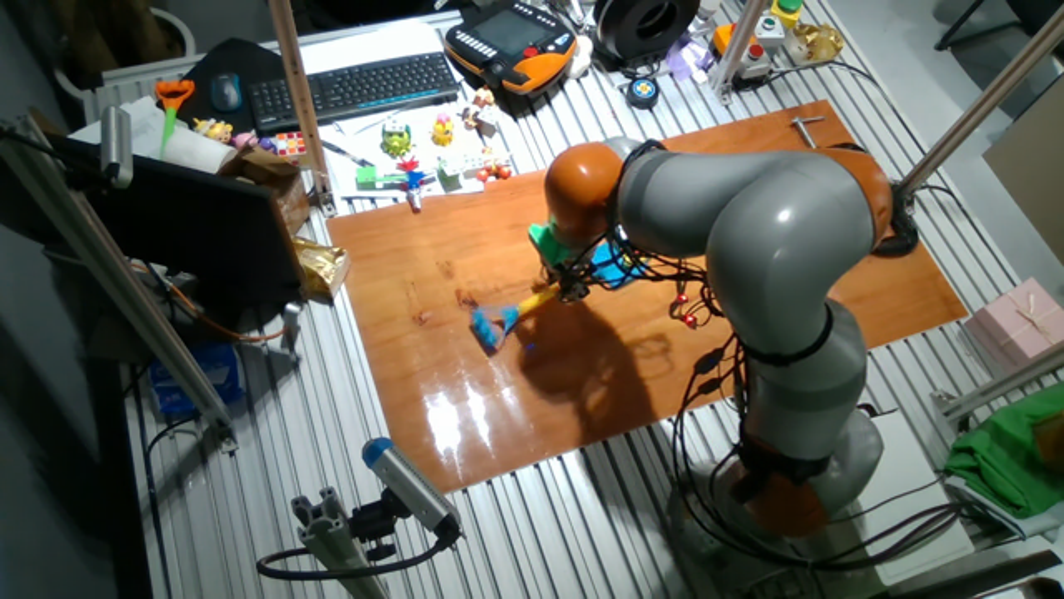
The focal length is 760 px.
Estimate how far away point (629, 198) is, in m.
0.953
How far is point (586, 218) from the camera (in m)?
1.087
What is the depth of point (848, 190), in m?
0.753
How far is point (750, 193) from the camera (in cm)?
78.7
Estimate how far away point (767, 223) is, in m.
0.744
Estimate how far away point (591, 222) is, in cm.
109.8
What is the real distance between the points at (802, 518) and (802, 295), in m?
0.339
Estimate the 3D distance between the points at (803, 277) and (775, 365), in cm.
14.6
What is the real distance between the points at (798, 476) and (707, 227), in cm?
32.3
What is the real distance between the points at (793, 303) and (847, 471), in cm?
32.0
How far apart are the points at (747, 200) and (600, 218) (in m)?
0.340
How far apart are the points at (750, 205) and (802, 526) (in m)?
0.438
